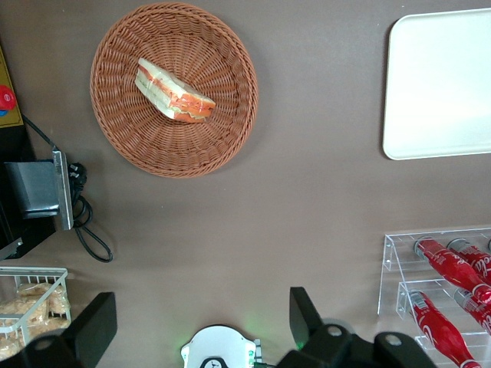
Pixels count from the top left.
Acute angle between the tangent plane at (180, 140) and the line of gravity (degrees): 85
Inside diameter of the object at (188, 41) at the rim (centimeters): 27.8
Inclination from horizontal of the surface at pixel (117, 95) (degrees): 40
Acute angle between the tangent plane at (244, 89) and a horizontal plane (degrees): 54
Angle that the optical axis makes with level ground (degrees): 73
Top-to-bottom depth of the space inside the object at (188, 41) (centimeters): 4.1
